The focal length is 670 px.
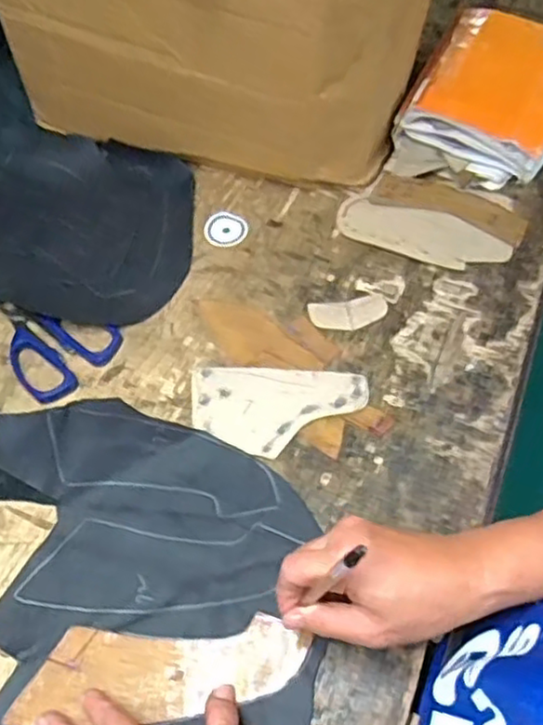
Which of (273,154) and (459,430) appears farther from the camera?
(273,154)

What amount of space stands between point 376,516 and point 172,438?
0.531 ft

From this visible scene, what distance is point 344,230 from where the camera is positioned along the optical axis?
627 millimetres

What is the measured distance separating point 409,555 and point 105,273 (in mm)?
387

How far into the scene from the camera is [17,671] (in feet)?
1.380

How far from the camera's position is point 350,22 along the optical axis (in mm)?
503

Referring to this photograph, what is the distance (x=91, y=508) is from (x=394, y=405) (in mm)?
239

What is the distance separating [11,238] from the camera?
654mm

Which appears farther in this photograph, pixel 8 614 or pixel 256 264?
pixel 256 264

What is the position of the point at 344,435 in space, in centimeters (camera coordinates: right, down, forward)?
(5.5, 5.7, 50.5)

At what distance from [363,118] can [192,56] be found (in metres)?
0.151

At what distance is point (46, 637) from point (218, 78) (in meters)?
0.444

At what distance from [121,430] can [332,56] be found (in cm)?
32.5

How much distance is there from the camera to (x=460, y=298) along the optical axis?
22.67 inches

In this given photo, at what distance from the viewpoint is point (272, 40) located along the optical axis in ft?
1.702

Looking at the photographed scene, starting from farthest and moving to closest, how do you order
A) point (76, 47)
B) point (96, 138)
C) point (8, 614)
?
1. point (96, 138)
2. point (76, 47)
3. point (8, 614)

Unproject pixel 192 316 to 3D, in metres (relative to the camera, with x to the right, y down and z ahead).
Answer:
(-0.067, -0.037, 0.581)

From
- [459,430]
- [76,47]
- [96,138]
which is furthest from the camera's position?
[96,138]

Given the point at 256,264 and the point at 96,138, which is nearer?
the point at 256,264

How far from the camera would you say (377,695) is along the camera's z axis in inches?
15.68

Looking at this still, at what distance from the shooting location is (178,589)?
0.444m

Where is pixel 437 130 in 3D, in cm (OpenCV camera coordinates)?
(15.3, -21.1, 63.7)

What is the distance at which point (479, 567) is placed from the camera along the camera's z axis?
356mm
